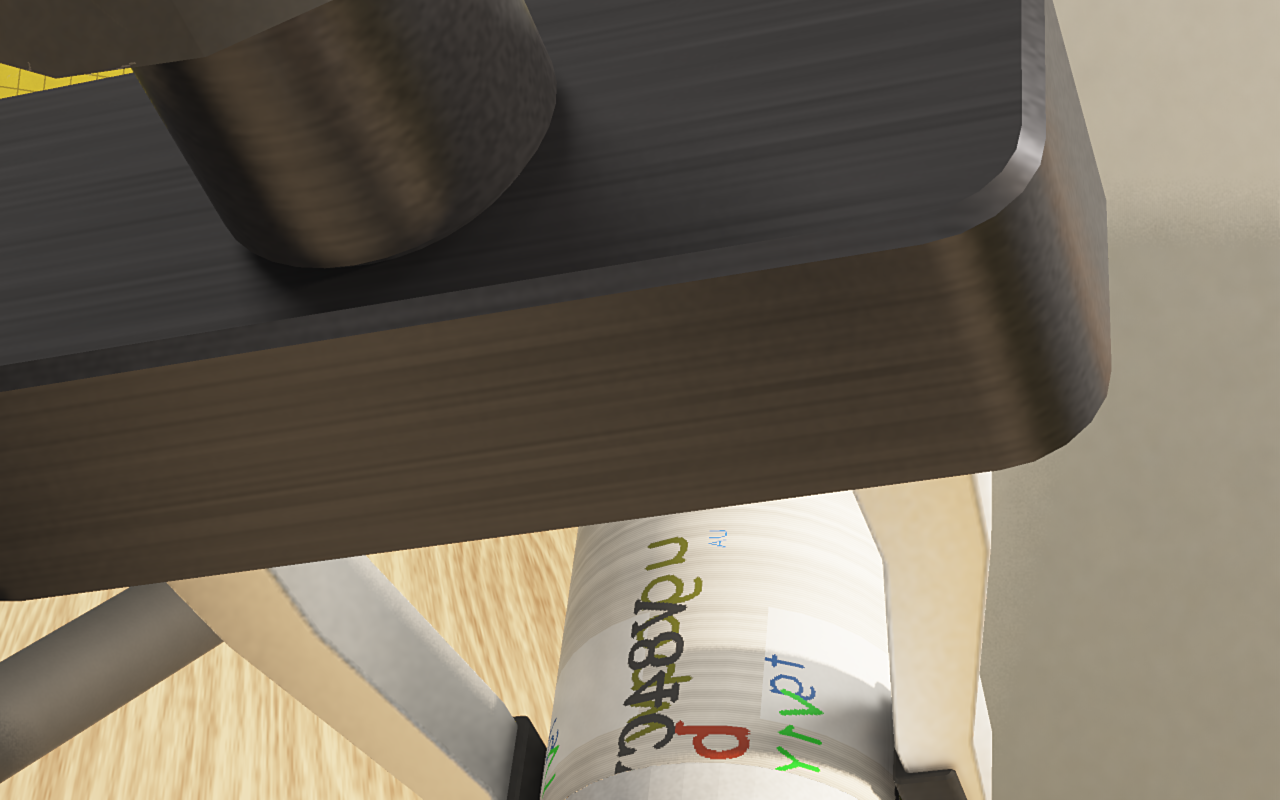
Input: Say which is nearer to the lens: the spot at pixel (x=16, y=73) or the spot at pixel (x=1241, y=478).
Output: The spot at pixel (x=16, y=73).
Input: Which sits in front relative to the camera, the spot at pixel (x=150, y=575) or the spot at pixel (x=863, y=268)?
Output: The spot at pixel (x=863, y=268).
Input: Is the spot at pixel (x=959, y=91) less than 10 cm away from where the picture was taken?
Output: No.
